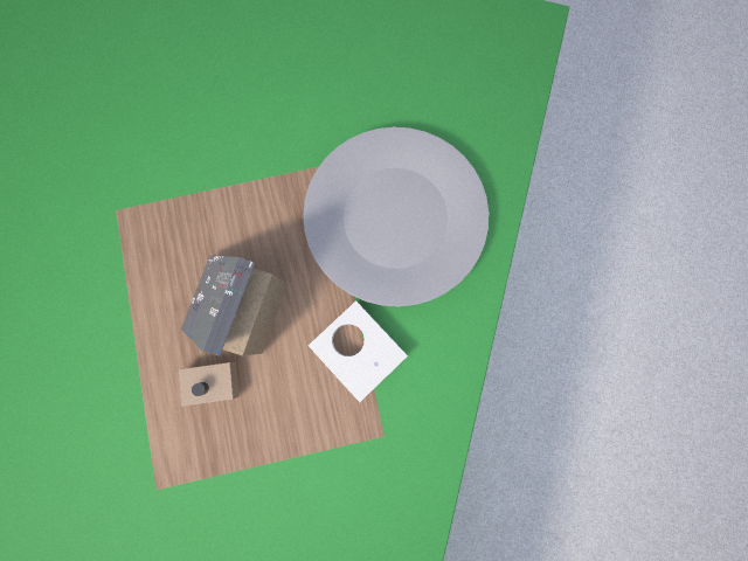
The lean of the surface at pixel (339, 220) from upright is 75 deg.
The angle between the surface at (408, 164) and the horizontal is 16 deg.
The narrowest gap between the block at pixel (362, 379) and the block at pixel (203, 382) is 10 centimeters.
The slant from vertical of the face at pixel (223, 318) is 56 deg.
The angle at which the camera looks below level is 82 deg.
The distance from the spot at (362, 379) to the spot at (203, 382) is 20 centimeters.
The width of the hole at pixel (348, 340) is 4 centimeters.
